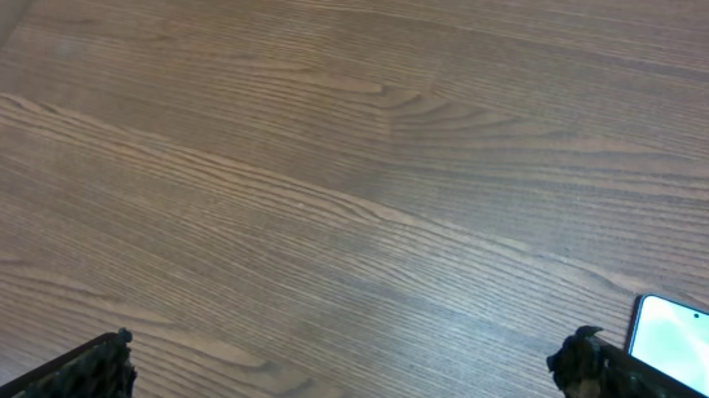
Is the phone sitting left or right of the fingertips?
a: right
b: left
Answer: a: right
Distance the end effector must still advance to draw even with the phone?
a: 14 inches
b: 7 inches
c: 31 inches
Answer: b: 7 inches
